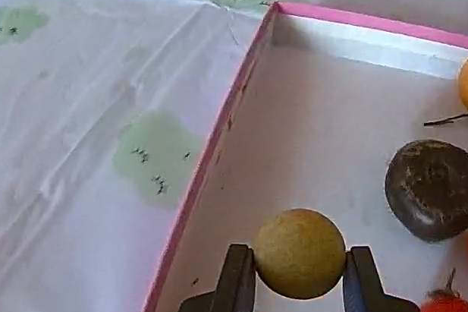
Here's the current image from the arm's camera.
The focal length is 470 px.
Input: Scanning the photo from left to right, which object comes up first: the round tan fruit seen at column 299, row 253 or the dark brown fruit seen at column 434, row 190?
Output: The round tan fruit
Input: In a horizontally mirrored copy of this shot, the round tan fruit seen at column 299, row 253 sits on which side of the dark brown fruit seen at column 434, row 190, right or left?
Output: Right
